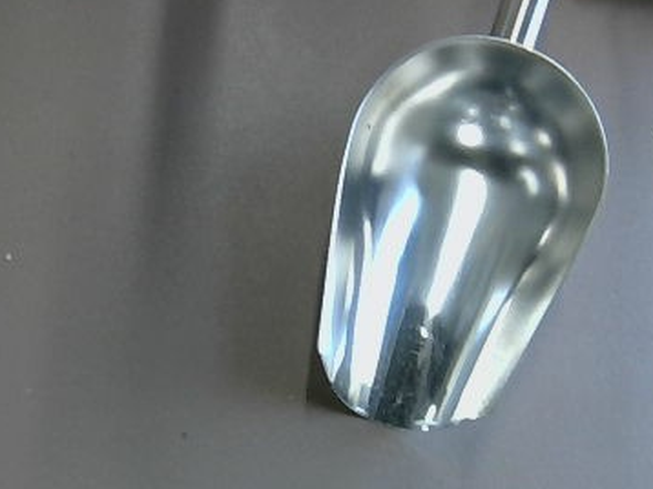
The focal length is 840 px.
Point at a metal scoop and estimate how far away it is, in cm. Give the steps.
Pixel: (476, 152)
Opposite edges: (351, 132), (603, 182)
Apparent size = sqrt((603 - 351)^2 + (182 - 132)^2) = 257 px
Actual size ≈ 9.6 cm
Depth = focal length * actual size / apparent size = 840 * 9.6 / 257 = 31.4 cm
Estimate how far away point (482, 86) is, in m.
0.32
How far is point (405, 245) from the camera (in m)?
0.32
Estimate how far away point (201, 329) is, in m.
0.33
